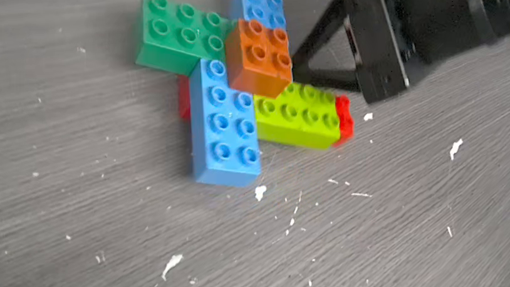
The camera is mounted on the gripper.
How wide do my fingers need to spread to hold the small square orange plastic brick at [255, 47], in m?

From the image, the width of the small square orange plastic brick at [255, 47] is estimated at 0.040 meters.

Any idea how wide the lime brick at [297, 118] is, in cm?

For the lime brick at [297, 118], the width is 4.0 centimeters.

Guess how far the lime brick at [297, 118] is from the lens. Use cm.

The distance between the lens and the lime brick at [297, 118] is 28.0 centimeters.

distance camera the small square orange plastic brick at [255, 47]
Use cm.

The small square orange plastic brick at [255, 47] lies at roughly 25.4 centimeters from the camera.

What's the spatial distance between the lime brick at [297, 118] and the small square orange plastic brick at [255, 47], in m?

Measured in 3D, the distance from the lime brick at [297, 118] to the small square orange plastic brick at [255, 47] is 0.052 meters.

